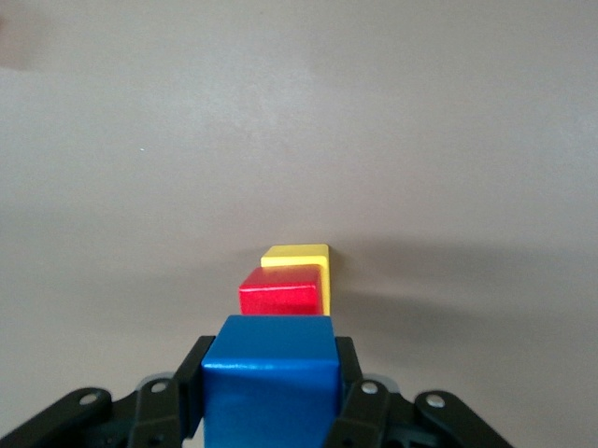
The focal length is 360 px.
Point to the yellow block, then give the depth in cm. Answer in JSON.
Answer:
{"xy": [297, 255], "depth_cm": 27.5}

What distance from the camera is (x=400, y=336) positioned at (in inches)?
12.61

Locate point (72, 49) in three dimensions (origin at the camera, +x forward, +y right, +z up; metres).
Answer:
(0.313, -0.200, 0.154)

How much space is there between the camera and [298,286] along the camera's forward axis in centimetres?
22.3

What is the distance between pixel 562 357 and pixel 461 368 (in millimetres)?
85

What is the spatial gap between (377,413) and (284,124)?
0.247m

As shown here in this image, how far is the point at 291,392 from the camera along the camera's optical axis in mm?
130

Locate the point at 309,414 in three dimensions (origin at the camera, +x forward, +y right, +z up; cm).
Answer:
(13.0, 0.3, -6.9)

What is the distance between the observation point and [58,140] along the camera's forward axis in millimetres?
326

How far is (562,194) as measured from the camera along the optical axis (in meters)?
0.290

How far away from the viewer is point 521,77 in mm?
281

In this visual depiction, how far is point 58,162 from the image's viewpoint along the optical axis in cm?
32.9

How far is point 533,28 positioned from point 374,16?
0.122m

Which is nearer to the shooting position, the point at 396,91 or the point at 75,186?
the point at 396,91

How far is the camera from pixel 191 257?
32.9cm

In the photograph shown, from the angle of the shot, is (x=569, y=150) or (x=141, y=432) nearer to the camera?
(x=141, y=432)

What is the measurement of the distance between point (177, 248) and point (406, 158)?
21.7 cm

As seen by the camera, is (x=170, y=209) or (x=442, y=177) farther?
(x=170, y=209)
